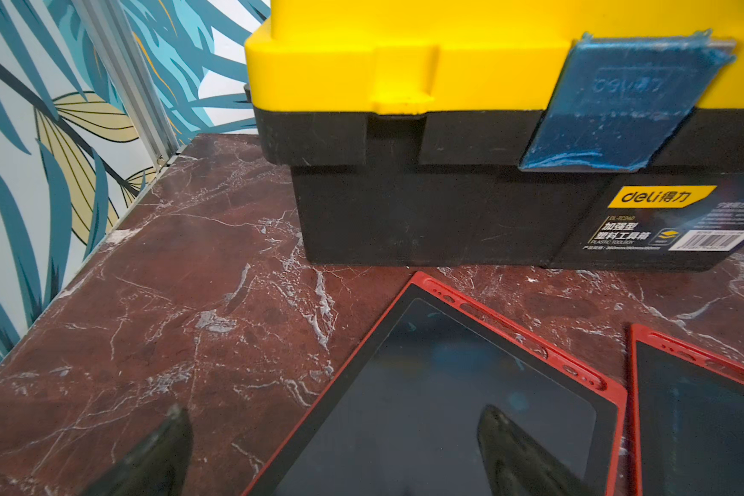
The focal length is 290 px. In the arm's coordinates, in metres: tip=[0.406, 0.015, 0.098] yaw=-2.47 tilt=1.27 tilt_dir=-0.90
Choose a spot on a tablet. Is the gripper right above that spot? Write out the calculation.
Tablet: pixel (381, 449)
Going straight down, the gripper lands at: (332, 474)
Error right in the picture ≈ 0.027 m
Error up in the picture ≈ 0.010 m
Picture right, in the arm's axes = (cos(yaw), sin(yaw)) = (cos(-2.47), sin(-2.47)) = (-0.783, -0.622)
Picture up, in the arm's axes = (-sin(yaw), cos(yaw)) = (0.622, -0.783)
Move = error right * picture right + error up * picture up = 0.027 * (-0.783, -0.622) + 0.010 * (0.622, -0.783) = (-0.015, -0.025) m
Goal = tip + move = (0.406, 0.015) + (-0.015, -0.025) = (0.391, -0.010) m
Length of the move = sqrt((-0.015)^2 + (-0.025)^2) = 0.029 m
Lined up (within 0.02 m)? 0.029 >= 0.02, so no
